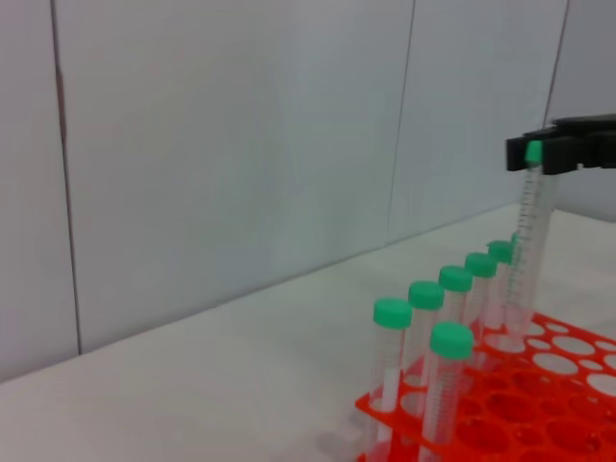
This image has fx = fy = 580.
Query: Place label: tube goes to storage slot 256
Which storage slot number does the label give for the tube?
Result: Slot 256
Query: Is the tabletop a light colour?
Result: Yes, the tabletop is white or very pale.
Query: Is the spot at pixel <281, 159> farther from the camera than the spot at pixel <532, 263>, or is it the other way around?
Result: The spot at pixel <281, 159> is further away.
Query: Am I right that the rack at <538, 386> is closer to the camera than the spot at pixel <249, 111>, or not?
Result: Yes
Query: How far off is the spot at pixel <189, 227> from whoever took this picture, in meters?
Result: About 0.52 m from the camera.
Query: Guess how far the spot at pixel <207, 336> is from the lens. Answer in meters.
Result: The depth is 0.51 m.
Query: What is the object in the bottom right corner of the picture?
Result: It is a red rack with round holes.
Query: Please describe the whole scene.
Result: A red rack holding clear tubes with green caps sits on a pale table in front of plain whitish panels. At the right, a dark gripper is at the top of one of the tubes, which is raised above the others.
